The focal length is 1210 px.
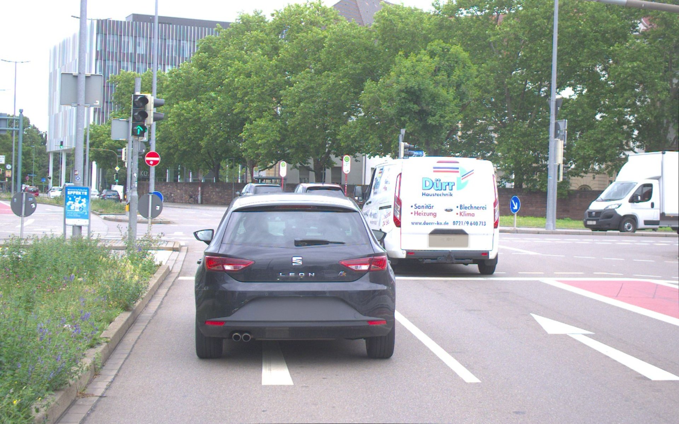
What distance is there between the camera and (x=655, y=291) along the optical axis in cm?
1846

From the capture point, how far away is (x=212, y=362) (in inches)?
385

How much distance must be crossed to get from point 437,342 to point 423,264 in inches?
315

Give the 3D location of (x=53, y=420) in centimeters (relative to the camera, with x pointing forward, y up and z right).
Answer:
(725, -127, -170)

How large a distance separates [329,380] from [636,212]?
36.7m

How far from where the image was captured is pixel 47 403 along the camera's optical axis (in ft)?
22.7

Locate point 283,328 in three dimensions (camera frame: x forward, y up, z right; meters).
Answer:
(9.46, -0.94, -0.42)

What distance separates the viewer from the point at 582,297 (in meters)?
17.2

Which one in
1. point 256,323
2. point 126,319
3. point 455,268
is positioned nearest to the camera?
point 256,323

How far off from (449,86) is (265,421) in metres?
64.9

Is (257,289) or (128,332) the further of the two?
(128,332)

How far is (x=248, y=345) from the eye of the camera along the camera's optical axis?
31.0 feet

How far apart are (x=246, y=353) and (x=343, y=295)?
0.89 metres

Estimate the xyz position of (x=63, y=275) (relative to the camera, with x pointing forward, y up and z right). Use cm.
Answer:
(1470, -82, -332)

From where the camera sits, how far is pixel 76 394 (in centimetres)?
827

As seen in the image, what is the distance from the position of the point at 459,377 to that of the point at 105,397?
115 inches

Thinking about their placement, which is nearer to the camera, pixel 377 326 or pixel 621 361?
pixel 377 326

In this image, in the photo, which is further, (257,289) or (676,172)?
(676,172)

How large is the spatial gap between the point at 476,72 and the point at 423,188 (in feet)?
189

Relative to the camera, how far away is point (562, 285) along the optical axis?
63.0 feet

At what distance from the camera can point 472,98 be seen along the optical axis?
75.2 meters

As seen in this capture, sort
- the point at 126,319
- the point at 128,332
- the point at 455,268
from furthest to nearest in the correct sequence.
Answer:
the point at 455,268, the point at 126,319, the point at 128,332

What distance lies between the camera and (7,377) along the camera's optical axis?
22.6 feet
